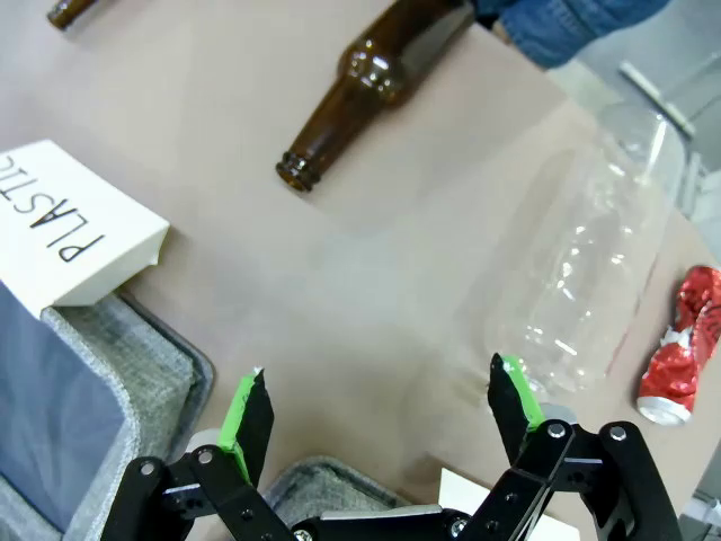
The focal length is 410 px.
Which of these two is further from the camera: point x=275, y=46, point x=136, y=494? Point x=275, y=46.
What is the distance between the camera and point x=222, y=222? Approximately 18 cm.
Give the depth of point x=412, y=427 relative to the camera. Approximately 19 cm.
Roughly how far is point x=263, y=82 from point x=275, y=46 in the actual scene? Approximately 2 cm.
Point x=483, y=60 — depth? Approximately 19 cm.
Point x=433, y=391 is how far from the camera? Approximately 19 cm.
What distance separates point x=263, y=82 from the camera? Approximately 18 cm.
